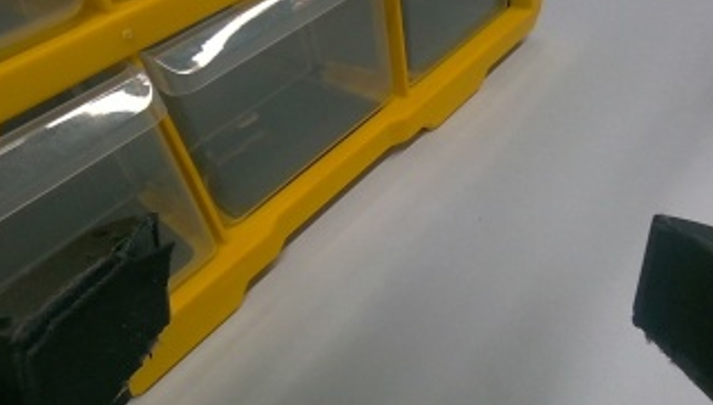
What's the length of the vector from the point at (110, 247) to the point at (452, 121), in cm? 22.6 centimetres
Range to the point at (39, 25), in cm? 12.4 centimetres
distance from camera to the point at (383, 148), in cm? 24.8 centimetres
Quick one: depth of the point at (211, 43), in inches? 6.0 inches
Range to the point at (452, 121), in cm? 27.5 centimetres
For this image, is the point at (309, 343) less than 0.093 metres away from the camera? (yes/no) no
